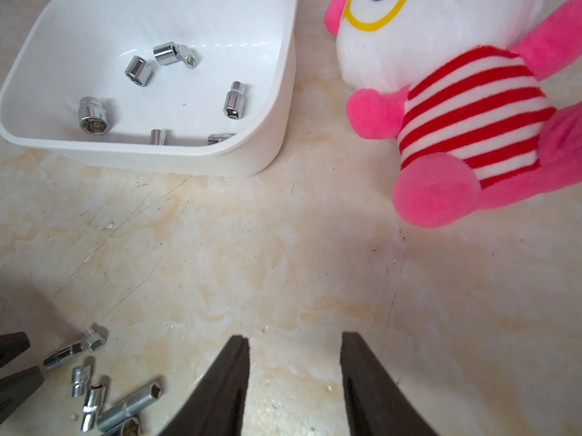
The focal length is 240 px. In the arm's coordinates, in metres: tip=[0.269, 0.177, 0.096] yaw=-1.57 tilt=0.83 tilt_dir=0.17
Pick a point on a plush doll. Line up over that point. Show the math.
Plush doll: pixel (469, 120)
Where the gripper would land: (313, 333)
Gap right in the picture: about 0.094 m
Gap up in the picture: about 0.107 m
Picture right, in the arm's axes = (cos(yaw), sin(yaw)) = (cos(-1.57), sin(-1.57)) = (0.001, -1.000)
Picture up, in the arm's axes = (-sin(yaw), cos(yaw)) = (1.000, 0.001)
Move = gap right * picture right + gap up * picture up = 0.094 * (0.001, -1.000) + 0.107 * (1.000, 0.001) = (0.107, -0.094) m
Goal = tip + move = (0.269, 0.177) + (0.107, -0.094) = (0.376, 0.083) m
Distance to move = sqrt(0.107^2 + (-0.094)^2) = 0.142 m
Lined up before the move (within 0.02 m)? 0.142 >= 0.02, so no
